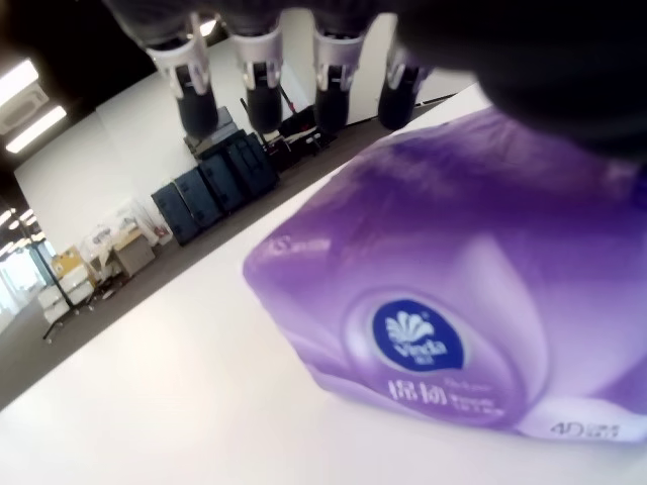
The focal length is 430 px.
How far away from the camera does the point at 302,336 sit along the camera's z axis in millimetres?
136

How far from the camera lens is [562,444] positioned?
0.086 m

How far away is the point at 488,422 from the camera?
9.7 cm

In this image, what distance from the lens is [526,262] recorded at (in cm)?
7.2

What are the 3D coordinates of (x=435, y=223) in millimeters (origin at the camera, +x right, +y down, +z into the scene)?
(25, -4, 90)

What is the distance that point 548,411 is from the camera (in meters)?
0.080

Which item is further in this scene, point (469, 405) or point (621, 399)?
point (469, 405)

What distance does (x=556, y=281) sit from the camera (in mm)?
68

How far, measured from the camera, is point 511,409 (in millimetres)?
88

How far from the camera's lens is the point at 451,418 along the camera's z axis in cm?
10.8

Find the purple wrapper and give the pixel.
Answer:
(444, 303)

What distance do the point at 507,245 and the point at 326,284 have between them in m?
0.053

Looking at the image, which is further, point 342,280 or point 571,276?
point 342,280

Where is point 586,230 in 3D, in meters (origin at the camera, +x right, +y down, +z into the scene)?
(0.047, -0.002, 0.063)

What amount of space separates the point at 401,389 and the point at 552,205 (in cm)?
6.9

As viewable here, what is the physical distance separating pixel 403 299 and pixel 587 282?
0.044 meters

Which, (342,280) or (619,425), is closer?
(619,425)
